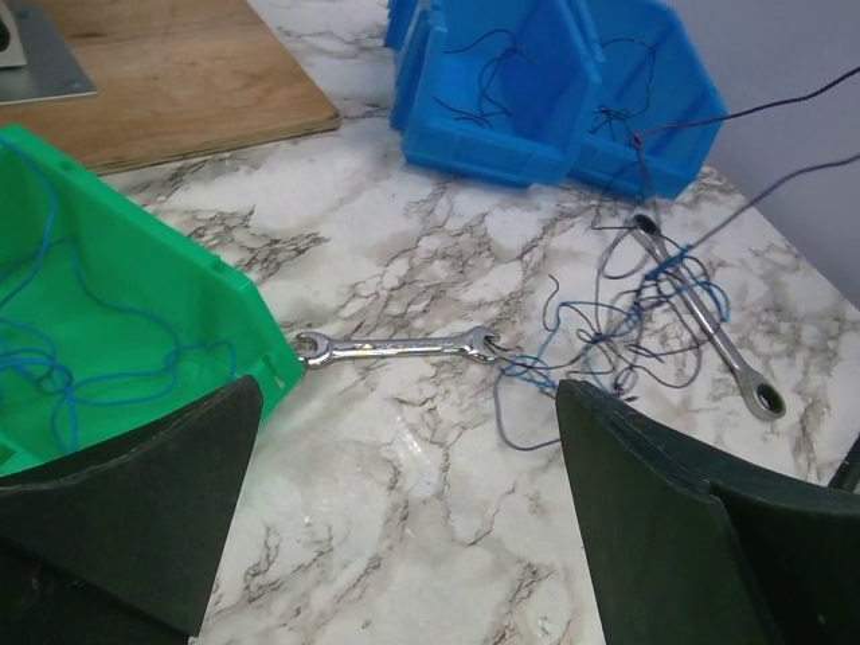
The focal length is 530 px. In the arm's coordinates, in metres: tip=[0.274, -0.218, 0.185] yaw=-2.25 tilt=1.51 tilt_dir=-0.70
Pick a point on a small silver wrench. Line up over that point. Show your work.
Small silver wrench: at (470, 346)
Spot straight below the gripper: (313, 542)
Offset right in the picture ≈ 0.093 m
Offset up in the picture ≈ 0.142 m
Picture right, in the arm's axes = (cos(yaw), sin(yaw)) = (cos(-2.25), sin(-2.25)) = (-0.628, -0.778)
Picture up, in the arm's axes = (-sin(yaw), cos(yaw)) = (0.778, -0.628)
Move = offset right × picture right + offset up × picture up = 0.093 × (-0.628, -0.778) + 0.142 × (0.778, -0.628) = (0.052, -0.162) m
New position = tip + move = (0.274, -0.218) + (0.052, -0.162) = (0.326, -0.380) m
Distance to move = √(0.052² + (-0.162)²) = 0.170 m
Lined up already (within 0.02 m)? 0.170 ≥ 0.02, so no
